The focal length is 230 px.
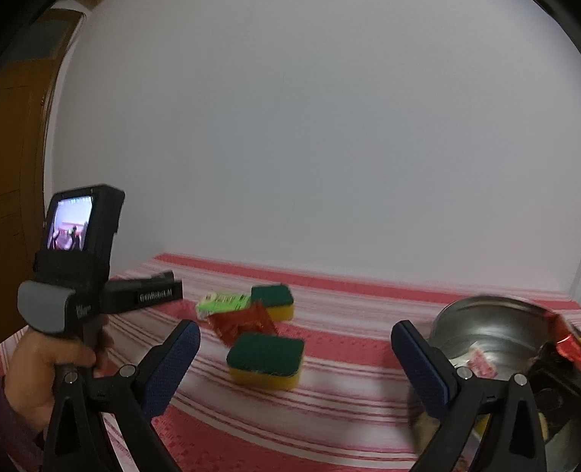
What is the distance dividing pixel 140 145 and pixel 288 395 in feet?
2.568

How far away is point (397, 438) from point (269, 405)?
0.128 m

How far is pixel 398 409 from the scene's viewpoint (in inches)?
6.49

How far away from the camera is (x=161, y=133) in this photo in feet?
1.879

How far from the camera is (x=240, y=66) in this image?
45.7 cm

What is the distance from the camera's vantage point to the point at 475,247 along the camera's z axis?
1.347 ft

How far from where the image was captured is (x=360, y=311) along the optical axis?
0.351m

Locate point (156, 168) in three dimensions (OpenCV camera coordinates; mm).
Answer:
(-406, -212, 611)

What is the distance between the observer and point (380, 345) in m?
0.266

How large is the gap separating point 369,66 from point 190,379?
24.29 inches

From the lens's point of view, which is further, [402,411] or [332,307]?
[332,307]

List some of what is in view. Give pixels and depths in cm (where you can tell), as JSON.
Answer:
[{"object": "red wrapper", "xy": [242, 322]}, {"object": "green box", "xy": [224, 303]}, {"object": "red-and-white striped tablecloth", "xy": [330, 395], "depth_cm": 19.3}, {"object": "metal bowl", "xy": [493, 326]}]

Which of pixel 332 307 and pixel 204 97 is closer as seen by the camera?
pixel 332 307

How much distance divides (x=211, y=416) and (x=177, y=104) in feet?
2.304

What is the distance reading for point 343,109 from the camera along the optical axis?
431 mm

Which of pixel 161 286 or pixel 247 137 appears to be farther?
pixel 247 137

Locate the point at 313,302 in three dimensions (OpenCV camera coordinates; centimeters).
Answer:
(3.9, 11.2, 38.2)

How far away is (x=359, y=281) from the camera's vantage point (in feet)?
1.521
